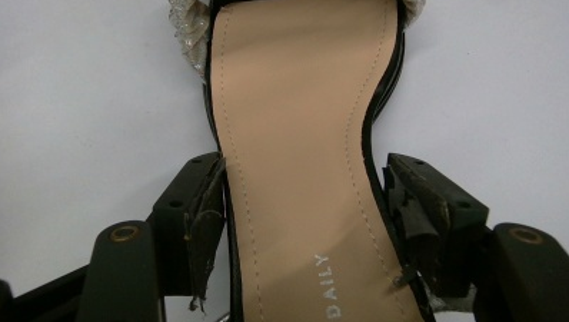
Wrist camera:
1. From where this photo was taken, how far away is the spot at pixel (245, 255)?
I'd estimate 76 mm.
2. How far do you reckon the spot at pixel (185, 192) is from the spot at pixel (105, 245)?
Close to 20 mm.
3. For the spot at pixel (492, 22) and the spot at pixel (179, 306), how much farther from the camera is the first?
My estimate is 30 mm.
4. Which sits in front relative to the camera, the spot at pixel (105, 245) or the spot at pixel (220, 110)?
The spot at pixel (105, 245) is closest.
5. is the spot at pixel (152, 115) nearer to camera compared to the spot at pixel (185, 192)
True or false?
false
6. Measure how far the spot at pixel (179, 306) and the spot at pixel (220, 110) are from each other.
Just about 77 mm.
